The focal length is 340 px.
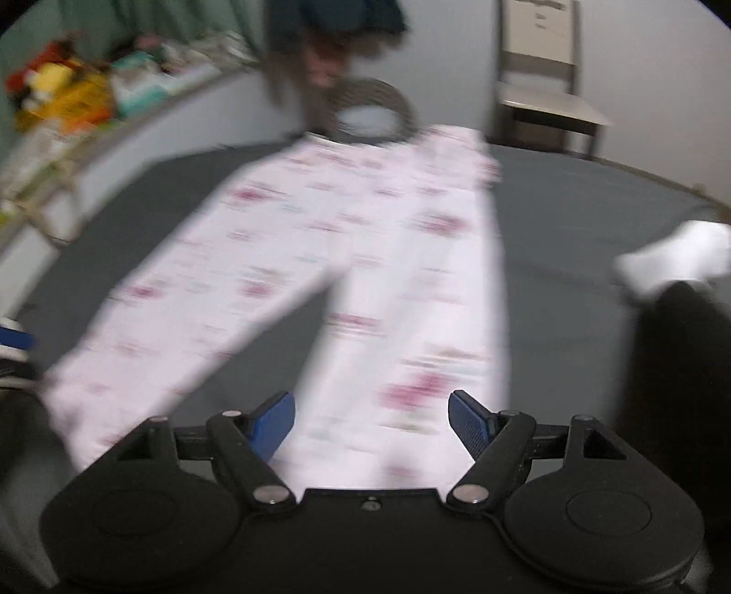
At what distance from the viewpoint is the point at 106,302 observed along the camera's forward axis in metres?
0.456

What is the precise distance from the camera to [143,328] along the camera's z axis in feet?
1.338

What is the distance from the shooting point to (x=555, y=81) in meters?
1.267

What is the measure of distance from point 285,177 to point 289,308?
0.333 m

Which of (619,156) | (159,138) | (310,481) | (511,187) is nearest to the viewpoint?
(310,481)

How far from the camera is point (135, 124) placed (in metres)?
0.798

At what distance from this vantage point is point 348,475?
27.5 cm

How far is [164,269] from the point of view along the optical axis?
1.587 ft

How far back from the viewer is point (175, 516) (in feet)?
0.153

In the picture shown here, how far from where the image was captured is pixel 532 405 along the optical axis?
0.303 m

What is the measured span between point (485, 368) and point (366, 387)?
120mm

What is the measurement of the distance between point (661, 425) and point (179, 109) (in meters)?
1.544

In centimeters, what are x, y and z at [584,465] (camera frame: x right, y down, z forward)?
(4.6, 3.1, 6.1)

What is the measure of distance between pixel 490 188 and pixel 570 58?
1476mm

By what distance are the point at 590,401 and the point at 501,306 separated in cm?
14.9

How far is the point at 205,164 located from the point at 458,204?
65.5 cm

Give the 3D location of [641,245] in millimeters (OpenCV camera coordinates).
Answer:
(420, -123, 417)

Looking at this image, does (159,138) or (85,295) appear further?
(159,138)

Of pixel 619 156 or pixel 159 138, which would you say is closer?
pixel 159 138

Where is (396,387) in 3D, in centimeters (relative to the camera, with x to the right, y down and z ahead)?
(1.9, 6.2, 32.6)

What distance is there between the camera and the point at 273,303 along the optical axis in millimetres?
414

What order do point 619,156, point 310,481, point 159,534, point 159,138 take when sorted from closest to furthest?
1. point 159,534
2. point 310,481
3. point 159,138
4. point 619,156

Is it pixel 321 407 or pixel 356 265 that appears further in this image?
pixel 356 265
